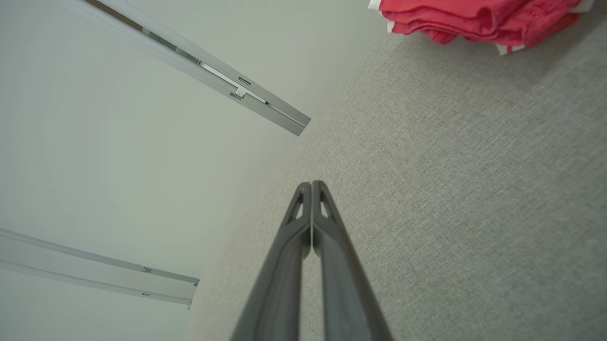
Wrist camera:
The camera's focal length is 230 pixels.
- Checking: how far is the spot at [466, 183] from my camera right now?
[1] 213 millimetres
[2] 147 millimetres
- 2
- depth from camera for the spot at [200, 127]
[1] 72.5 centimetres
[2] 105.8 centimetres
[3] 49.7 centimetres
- 1
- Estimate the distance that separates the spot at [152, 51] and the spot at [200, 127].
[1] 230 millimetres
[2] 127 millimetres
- 1
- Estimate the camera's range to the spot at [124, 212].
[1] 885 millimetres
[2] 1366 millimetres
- 1
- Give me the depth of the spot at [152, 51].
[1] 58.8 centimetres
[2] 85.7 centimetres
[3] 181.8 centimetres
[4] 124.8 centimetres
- 1
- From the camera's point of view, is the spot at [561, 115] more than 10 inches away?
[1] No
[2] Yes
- 1
